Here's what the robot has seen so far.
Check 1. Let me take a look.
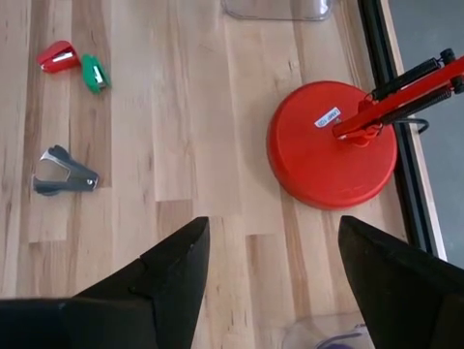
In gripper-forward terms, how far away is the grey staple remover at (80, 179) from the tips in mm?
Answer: 192
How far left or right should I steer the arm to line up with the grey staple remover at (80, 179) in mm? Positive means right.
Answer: -179
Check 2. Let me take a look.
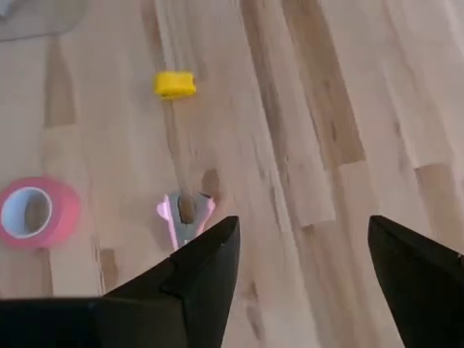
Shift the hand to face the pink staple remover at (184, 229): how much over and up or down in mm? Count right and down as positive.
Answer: [-94, +87]
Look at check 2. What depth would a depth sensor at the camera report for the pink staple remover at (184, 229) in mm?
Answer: 277
